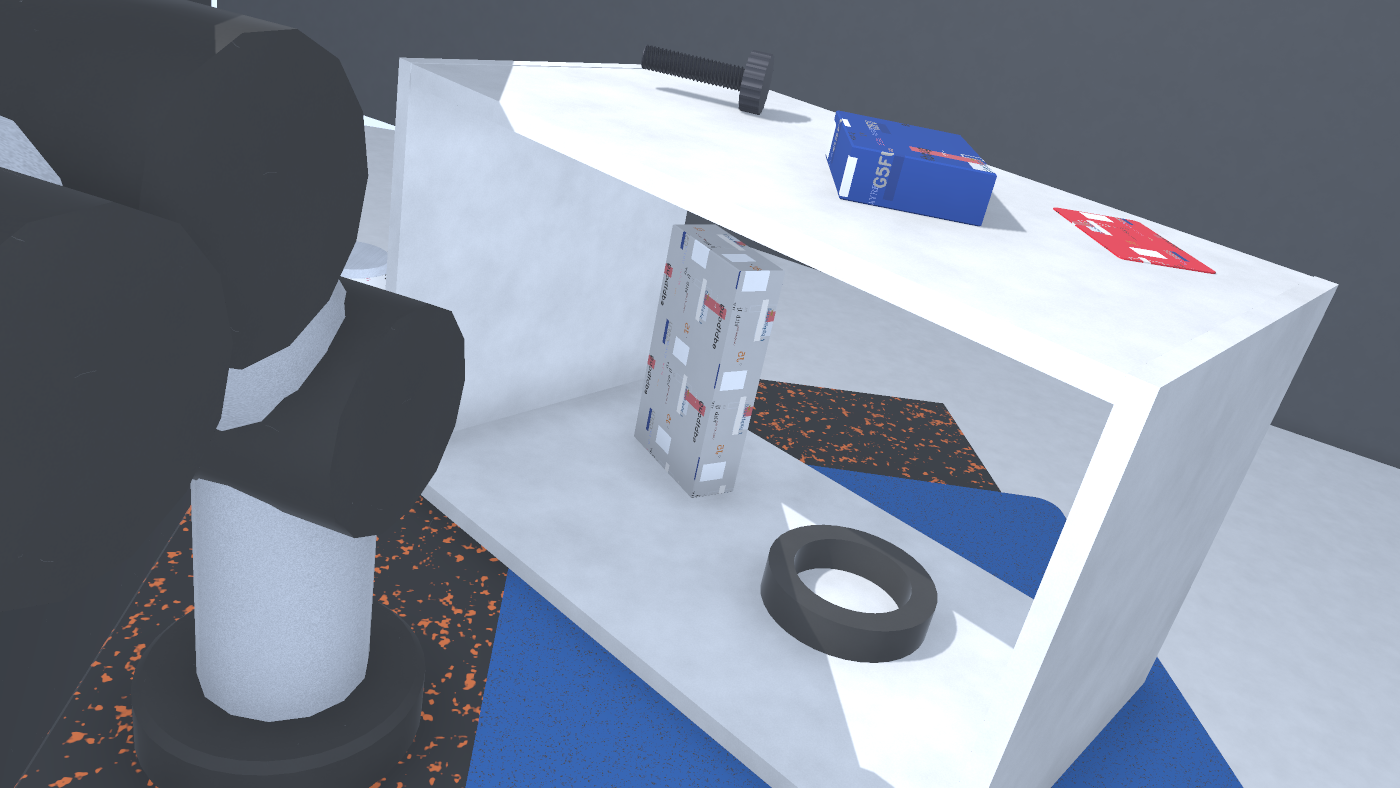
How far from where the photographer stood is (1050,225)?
54.7 centimetres

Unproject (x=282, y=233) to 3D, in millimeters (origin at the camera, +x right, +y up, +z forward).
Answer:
(-125, 48, 309)

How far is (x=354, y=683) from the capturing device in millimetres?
488

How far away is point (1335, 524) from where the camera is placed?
295.5cm

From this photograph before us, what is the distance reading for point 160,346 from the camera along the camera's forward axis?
26.1 centimetres

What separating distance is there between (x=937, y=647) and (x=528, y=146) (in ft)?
1.39

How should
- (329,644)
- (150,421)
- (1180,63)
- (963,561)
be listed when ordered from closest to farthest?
(150,421), (329,644), (963,561), (1180,63)

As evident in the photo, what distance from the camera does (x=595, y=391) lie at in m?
0.86

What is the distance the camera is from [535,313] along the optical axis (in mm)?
773

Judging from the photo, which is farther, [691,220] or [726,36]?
[691,220]

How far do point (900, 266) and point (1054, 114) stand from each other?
3463mm

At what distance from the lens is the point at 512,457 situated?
2.448ft

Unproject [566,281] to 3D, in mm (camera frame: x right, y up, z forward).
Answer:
(-101, 85, 782)

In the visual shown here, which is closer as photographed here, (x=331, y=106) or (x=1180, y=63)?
(x=331, y=106)

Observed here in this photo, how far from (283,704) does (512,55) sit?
4.38 meters

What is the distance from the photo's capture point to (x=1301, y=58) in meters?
3.19

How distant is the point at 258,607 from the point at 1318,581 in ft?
9.34
